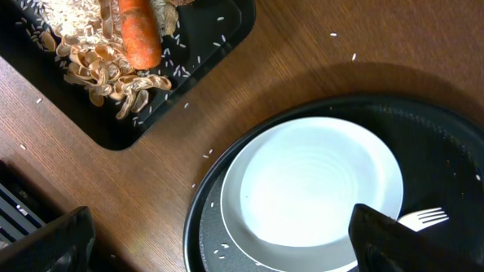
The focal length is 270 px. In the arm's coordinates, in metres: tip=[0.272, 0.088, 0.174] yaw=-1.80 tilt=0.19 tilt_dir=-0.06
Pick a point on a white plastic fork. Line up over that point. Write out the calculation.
White plastic fork: at (423, 217)
Going straight down, the gripper lands at: (229, 111)
Gap right in the picture ≈ 0.219 m
Gap up in the picture ≈ -0.115 m
Picture right, in the arm's axes = (cos(yaw), sin(yaw)) = (cos(-1.80), sin(-1.80)) = (-0.227, -0.974)
Picture up, in the arm's axes = (-sin(yaw), cos(yaw)) = (0.974, -0.227)
Move = gap right · picture right + gap up · picture up = 0.219 · (-0.227, -0.974) + (-0.115) · (0.974, -0.227) = (-0.162, -0.187) m
New position = tip + move = (0.272, 0.088) + (-0.162, -0.187) = (0.110, -0.099) m
Length of the move = √((-0.162)² + (-0.187)²) = 0.247 m
Lined up already (within 0.02 m)? 0.247 ≥ 0.02, so no
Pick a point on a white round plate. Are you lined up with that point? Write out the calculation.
White round plate: at (313, 182)
Going straight down, the gripper lands at: (229, 111)
Gap right in the picture ≈ 0.092 m
Gap up in the picture ≈ -0.075 m
Picture right, in the arm's axes = (cos(yaw), sin(yaw)) = (cos(-1.80), sin(-1.80)) = (-0.227, -0.974)
Picture up, in the arm's axes = (-sin(yaw), cos(yaw)) = (0.974, -0.227)
Move = gap right · picture right + gap up · picture up = 0.092 · (-0.227, -0.974) + (-0.075) · (0.974, -0.227) = (-0.094, -0.073) m
New position = tip + move = (0.272, 0.088) + (-0.094, -0.073) = (0.178, 0.015) m
Length of the move = √((-0.094)² + (-0.073)²) = 0.119 m
Lined up (within 0.02 m)? 0.119 ≥ 0.02, so no
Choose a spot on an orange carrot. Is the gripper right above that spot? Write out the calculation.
Orange carrot: at (136, 24)
Going straight down, the gripper lands at: (229, 111)
Gap right in the picture ≈ -0.078 m
Gap up in the picture ≈ 0.082 m
Picture right, in the arm's axes = (cos(yaw), sin(yaw)) = (cos(-1.80), sin(-1.80)) = (-0.227, -0.974)
Picture up, in the arm's axes = (-sin(yaw), cos(yaw)) = (0.974, -0.227)
Move = gap right · picture right + gap up · picture up = -0.078 · (-0.227, -0.974) + 0.082 · (0.974, -0.227) = (0.098, 0.057) m
New position = tip + move = (0.272, 0.088) + (0.098, 0.057) = (0.370, 0.145) m
Length of the move = √(0.098² + 0.057²) = 0.113 m
Lined up (within 0.02 m)? 0.113 ≥ 0.02, so no
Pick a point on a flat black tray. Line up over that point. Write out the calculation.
Flat black tray: at (206, 35)
Going straight down, the gripper lands at: (229, 111)
Gap right in the picture ≈ -0.023 m
Gap up in the picture ≈ 0.075 m
Picture right, in the arm's axes = (cos(yaw), sin(yaw)) = (cos(-1.80), sin(-1.80)) = (-0.227, -0.974)
Picture up, in the arm's axes = (-sin(yaw), cos(yaw)) = (0.974, -0.227)
Move = gap right · picture right + gap up · picture up = -0.023 · (-0.227, -0.974) + 0.075 · (0.974, -0.227) = (0.078, 0.005) m
New position = tip + move = (0.272, 0.088) + (0.078, 0.005) = (0.350, 0.093) m
Length of the move = √(0.078² + 0.005²) = 0.078 m
Lined up already (within 0.02 m)? 0.078 ≥ 0.02, so no
